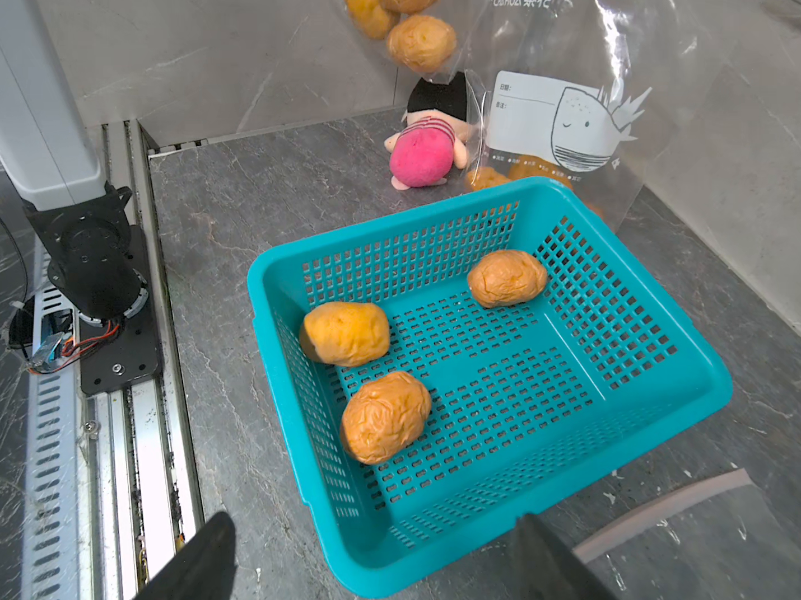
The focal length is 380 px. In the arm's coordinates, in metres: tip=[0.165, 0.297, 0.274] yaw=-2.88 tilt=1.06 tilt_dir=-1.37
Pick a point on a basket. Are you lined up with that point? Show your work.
Basket: at (678, 383)
Spot straight below the gripper: (357, 560)
Offset right in the image: about 0.279 m
Offset up in the image: about 0.127 m
Image right, in the arm's axes = (cos(yaw), sin(yaw)) = (cos(-2.88), sin(-2.88)) = (-0.966, -0.259)
Image up, in the arm's axes = (-sin(yaw), cos(yaw)) = (0.259, -0.966)
Move = offset right * image right + offset up * image up = 0.279 * (-0.966, -0.259) + 0.127 * (0.259, -0.966) = (-0.237, -0.195) m
New position = tip + move = (0.165, 0.297) + (-0.237, -0.195) = (-0.072, 0.102) m
Distance to move = sqrt((-0.237)^2 + (-0.195)^2) = 0.307 m
Lined up (within 0.02 m)? 0.307 >= 0.02, so no
